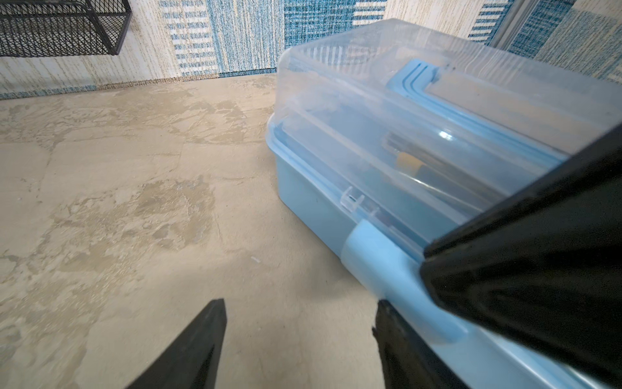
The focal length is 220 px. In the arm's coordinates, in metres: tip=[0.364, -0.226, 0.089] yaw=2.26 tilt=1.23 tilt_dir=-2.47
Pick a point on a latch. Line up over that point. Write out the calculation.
Latch: at (370, 249)
Where the gripper would land: (292, 349)
Offset right in the image ≈ 0.028 m
Offset up in the image ≈ 0.016 m
Image right, in the arm's axes = (cos(yaw), sin(yaw)) = (cos(2.26), sin(2.26)) = (-0.636, 0.772)
Image up, in the arm's axes = (-sin(yaw), cos(yaw)) = (-0.772, -0.636)
Move = offset right × image right + offset up × image up = 0.028 × (-0.636, 0.772) + 0.016 × (-0.772, -0.636) = (-0.030, 0.011) m
Goal = tip + move = (0.364, -0.226) + (-0.030, 0.011) = (0.334, -0.215) m
Distance to move = √((-0.030)² + 0.011²) = 0.032 m
Lined up to begin with (within 0.02 m)? 0.032 ≥ 0.02, so no
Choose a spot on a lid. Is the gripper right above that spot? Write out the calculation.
Lid: at (418, 161)
Where the gripper would land: (292, 349)
Offset right in the image ≈ 0.056 m
Offset up in the image ≈ 0.051 m
Image right, in the arm's axes = (cos(yaw), sin(yaw)) = (cos(2.26), sin(2.26)) = (-0.636, 0.772)
Image up, in the arm's axes = (-sin(yaw), cos(yaw)) = (-0.772, -0.636)
Move = offset right × image right + offset up × image up = 0.056 × (-0.636, 0.772) + 0.051 × (-0.772, -0.636) = (-0.075, 0.011) m
Goal = tip + move = (0.364, -0.226) + (-0.075, 0.011) = (0.289, -0.215) m
Distance to move = √((-0.075)² + 0.011²) = 0.076 m
Lined up (within 0.02 m)? 0.076 ≥ 0.02, so no
